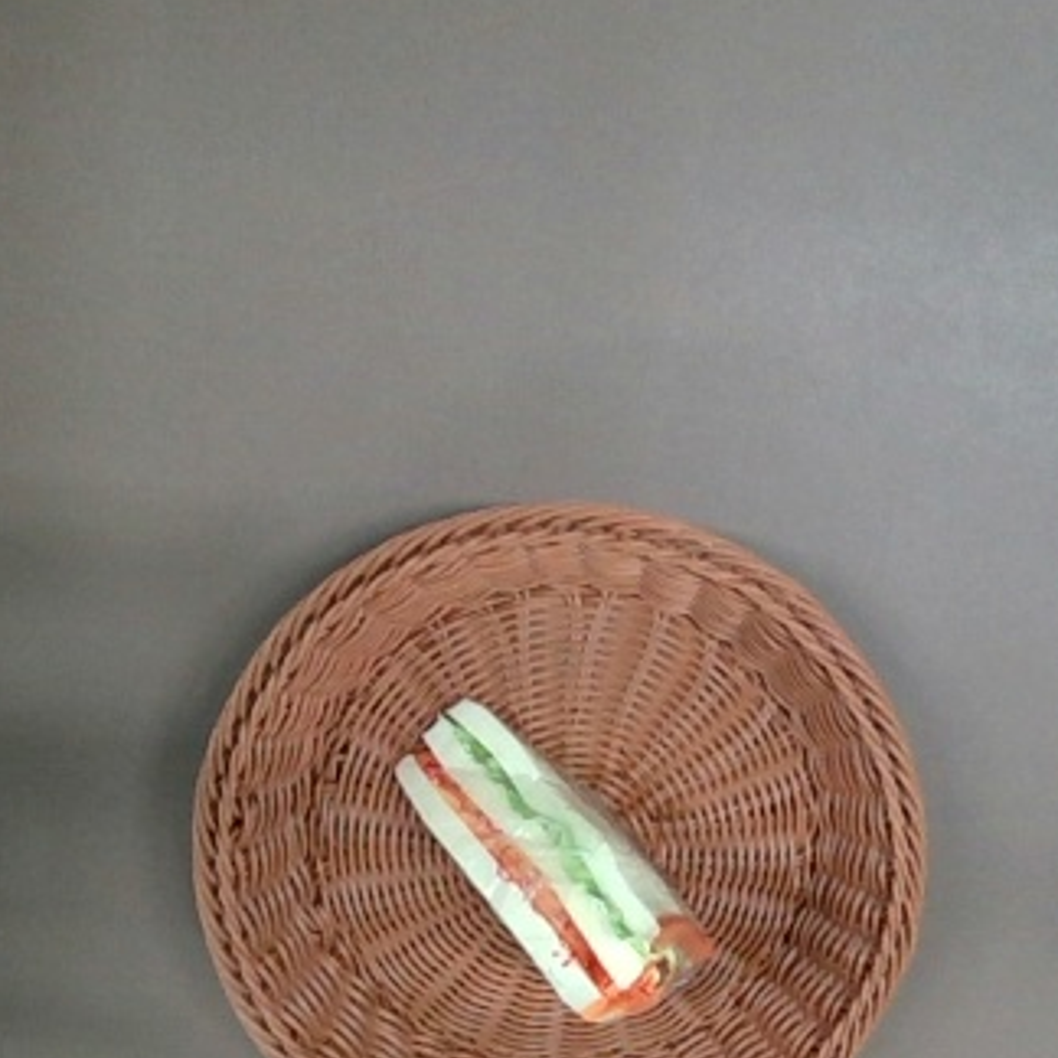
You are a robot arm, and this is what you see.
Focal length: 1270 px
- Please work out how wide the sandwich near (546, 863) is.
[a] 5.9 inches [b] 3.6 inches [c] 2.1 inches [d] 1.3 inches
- [c]
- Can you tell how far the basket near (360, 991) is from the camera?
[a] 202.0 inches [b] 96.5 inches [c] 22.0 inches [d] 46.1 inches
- [c]
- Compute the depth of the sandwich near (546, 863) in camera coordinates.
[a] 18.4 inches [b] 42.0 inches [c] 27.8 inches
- [a]
